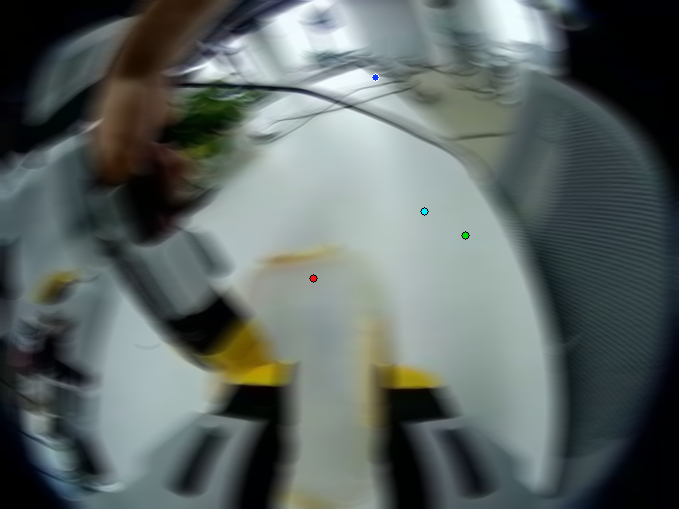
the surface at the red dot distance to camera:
25 centimeters
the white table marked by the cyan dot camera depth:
24 centimeters
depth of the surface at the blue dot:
75 centimeters
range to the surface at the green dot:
20 centimeters
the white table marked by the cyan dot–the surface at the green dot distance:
6 centimeters
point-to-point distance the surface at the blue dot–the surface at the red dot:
102 centimeters
